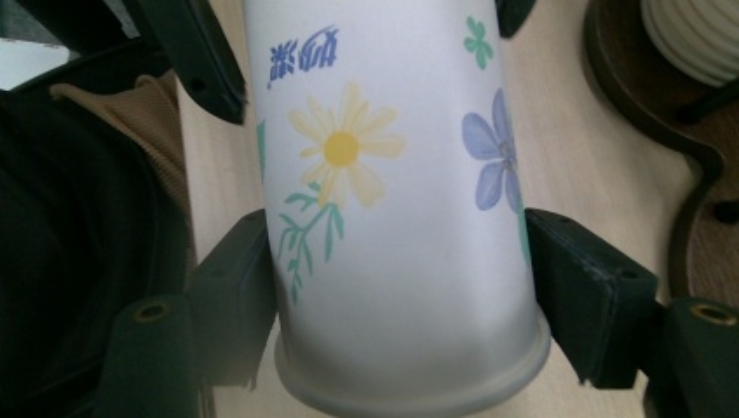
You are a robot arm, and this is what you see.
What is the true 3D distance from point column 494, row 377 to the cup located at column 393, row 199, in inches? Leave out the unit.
1.2
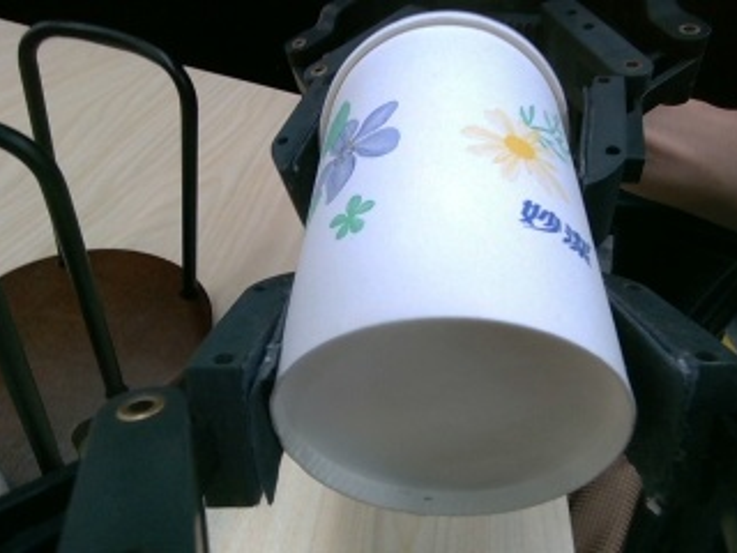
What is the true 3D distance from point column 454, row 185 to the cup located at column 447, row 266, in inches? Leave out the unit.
0.6
